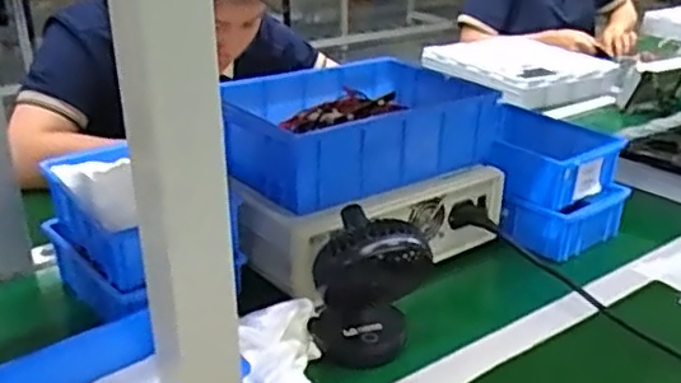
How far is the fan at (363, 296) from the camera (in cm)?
65.6
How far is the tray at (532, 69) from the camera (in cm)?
152.7
